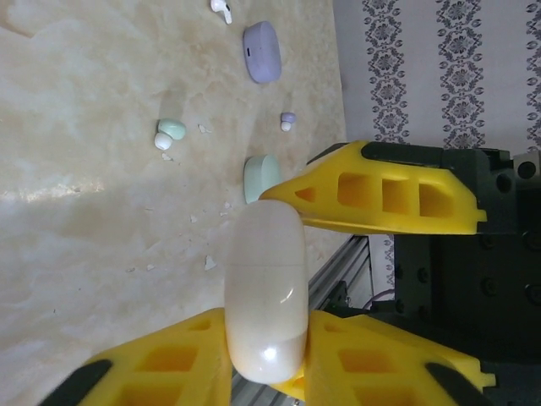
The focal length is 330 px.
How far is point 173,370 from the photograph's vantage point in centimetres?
7.2

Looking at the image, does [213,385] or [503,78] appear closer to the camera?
[213,385]

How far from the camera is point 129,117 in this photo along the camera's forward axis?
222 millimetres

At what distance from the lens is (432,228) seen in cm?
9.9

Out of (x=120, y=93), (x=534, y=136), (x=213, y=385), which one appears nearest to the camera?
(x=213, y=385)

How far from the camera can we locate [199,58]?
0.940 ft

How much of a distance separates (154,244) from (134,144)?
0.233ft

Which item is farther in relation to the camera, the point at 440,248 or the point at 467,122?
the point at 467,122

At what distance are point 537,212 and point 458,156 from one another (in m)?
0.03

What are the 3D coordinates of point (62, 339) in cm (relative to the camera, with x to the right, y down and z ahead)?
(-11.0, 7.3, 17.9)

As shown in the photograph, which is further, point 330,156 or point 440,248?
point 440,248

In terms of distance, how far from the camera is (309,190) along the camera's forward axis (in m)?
0.10

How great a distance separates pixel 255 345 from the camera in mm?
76

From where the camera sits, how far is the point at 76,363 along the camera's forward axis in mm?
185

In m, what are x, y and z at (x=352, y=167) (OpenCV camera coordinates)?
(0.026, -0.012, 0.100)

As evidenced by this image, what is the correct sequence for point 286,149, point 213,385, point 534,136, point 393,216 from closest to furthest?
point 213,385 < point 393,216 < point 286,149 < point 534,136

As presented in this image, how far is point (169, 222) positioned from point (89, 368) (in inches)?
7.53

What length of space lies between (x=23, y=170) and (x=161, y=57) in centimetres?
13.2

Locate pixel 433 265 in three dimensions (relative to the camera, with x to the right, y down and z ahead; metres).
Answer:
(0.070, 0.025, 0.137)

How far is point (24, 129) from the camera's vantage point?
167 millimetres

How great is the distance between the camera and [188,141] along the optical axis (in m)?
0.27

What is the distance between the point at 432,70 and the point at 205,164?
22.30 inches

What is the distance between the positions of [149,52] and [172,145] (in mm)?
69
